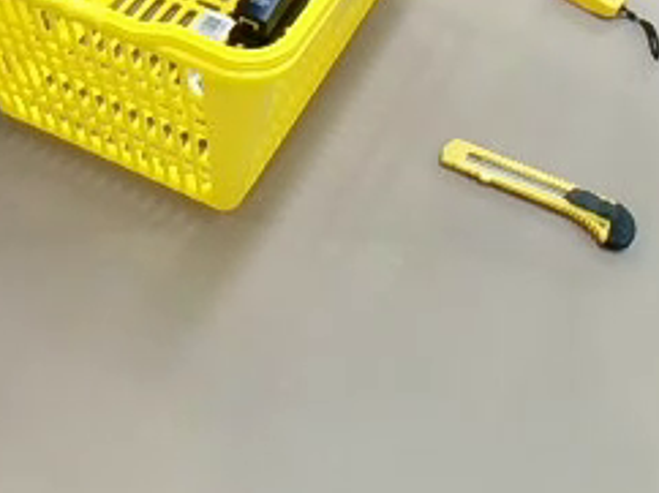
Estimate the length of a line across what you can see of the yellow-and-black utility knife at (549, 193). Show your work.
Real size ≈ 14.6 cm
Edge pixels: (447, 141), (634, 236)
Size in pixels = √((634 − 447)² + (236 − 141)²) = 210 px
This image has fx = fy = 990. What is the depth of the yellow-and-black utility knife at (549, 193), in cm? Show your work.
Distance = focal length × real size / size in pixels = 990 × 14.6 / 210 = 68.8 cm
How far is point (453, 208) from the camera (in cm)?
65.5
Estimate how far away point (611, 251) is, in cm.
64.8
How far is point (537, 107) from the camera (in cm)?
70.4
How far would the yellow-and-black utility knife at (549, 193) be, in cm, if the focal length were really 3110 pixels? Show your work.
Distance = focal length × real size / size in pixels = 3110 × 14.6 / 210 = 216.2 cm
